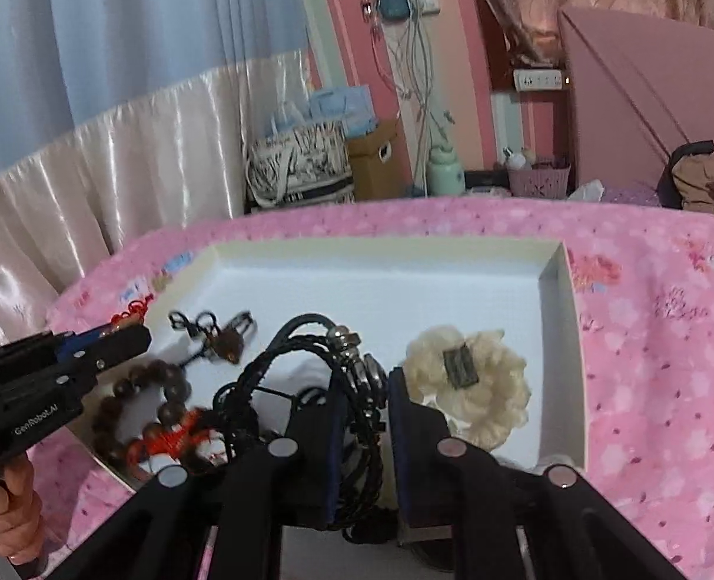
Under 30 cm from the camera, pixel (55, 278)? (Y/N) N
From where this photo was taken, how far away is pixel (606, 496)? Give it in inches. 4.7 in
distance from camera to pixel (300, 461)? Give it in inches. 3.0 in
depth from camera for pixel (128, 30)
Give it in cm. 41.5 cm
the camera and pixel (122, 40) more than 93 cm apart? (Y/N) N
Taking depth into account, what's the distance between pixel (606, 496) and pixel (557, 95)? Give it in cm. 107.4 cm
